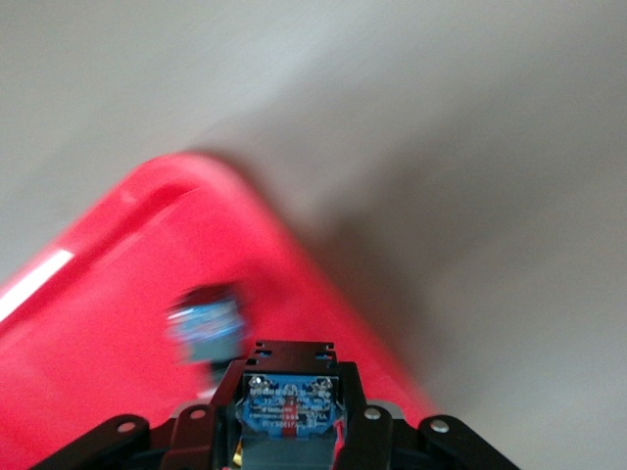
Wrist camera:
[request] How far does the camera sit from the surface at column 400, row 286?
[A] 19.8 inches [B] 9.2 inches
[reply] [B] 9.2 inches
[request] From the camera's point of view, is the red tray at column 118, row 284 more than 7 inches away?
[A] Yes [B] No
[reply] [A] Yes
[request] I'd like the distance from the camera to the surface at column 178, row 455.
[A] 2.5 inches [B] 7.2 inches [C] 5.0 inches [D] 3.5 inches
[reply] [D] 3.5 inches
